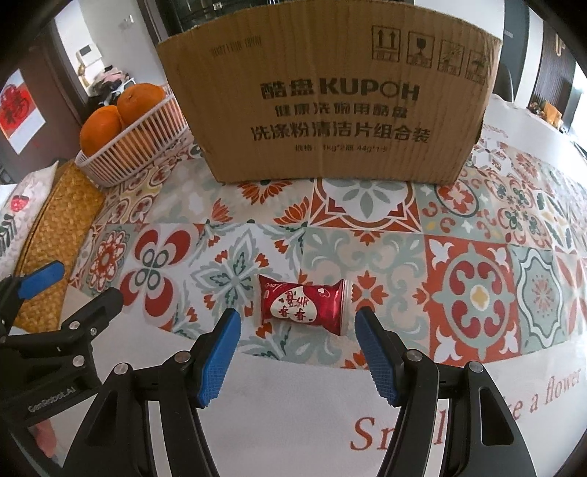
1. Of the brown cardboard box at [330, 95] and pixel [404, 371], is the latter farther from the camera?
No.
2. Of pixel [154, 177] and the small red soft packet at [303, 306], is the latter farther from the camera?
No.
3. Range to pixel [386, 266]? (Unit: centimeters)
15
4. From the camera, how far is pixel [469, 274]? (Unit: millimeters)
135
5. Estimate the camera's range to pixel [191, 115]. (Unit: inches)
5
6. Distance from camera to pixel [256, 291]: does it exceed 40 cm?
No.
